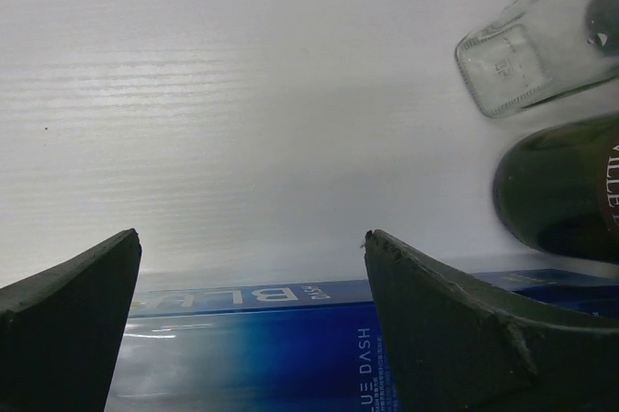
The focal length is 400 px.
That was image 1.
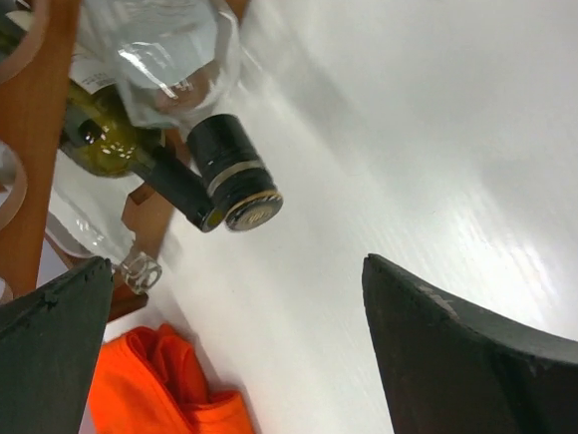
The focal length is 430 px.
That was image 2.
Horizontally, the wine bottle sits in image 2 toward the left.
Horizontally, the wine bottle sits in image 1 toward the right.
